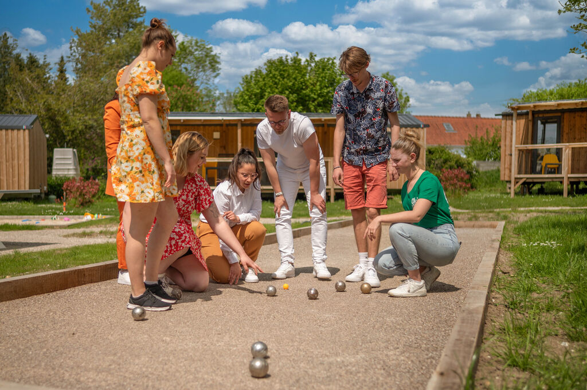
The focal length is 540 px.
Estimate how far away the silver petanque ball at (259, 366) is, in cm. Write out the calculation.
Endpoints: (258, 357), (258, 378)
Actual size ≈ 9.4 cm
Apparent size = 378 − 357 = 21 px
Depth = focal length × actual size / apparent size = 540 × 9.4 / 21 = 241.7 cm
